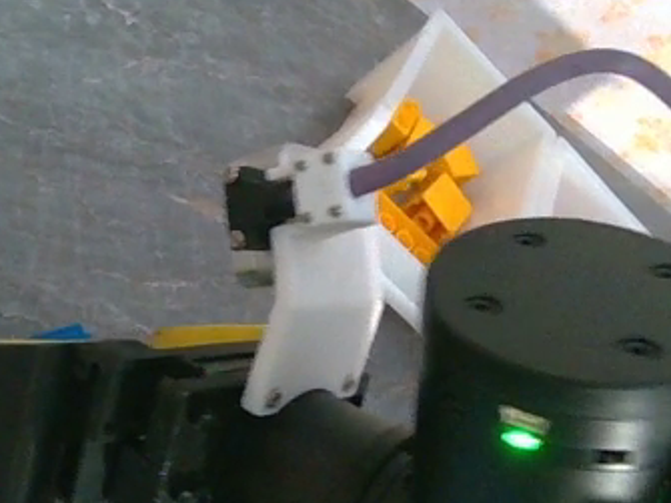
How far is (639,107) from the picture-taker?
76.9 cm

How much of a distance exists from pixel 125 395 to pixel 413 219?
1.078 feet

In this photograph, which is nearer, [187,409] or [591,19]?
[187,409]

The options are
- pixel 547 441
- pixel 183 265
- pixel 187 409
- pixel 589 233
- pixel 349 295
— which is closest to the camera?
pixel 547 441

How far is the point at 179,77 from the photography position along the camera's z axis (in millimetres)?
451

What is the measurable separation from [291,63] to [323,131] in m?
0.052

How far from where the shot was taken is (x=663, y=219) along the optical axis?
81.9cm

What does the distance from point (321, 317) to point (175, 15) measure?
1.028 feet

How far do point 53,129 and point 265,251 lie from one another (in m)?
0.208

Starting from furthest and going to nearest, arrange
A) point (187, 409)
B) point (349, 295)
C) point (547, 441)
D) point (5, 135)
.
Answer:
point (5, 135) > point (349, 295) > point (187, 409) > point (547, 441)

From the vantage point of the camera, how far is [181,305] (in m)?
0.388

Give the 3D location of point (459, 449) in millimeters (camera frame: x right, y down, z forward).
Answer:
(22, 36, 148)

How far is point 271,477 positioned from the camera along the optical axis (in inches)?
8.17

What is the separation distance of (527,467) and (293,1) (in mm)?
473

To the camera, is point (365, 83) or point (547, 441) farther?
point (365, 83)

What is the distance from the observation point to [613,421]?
13.2cm

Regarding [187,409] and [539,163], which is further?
[539,163]

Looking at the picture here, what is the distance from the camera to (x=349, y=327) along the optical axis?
228 millimetres

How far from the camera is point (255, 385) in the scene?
21.2 cm

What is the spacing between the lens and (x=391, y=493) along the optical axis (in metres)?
0.195

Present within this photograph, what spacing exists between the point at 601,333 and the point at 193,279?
28.5 centimetres

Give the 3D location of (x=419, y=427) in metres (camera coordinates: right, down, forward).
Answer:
(0.016, 0.035, 0.160)

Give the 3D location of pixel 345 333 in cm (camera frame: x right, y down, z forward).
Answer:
(0.2, 2.3, 22.7)
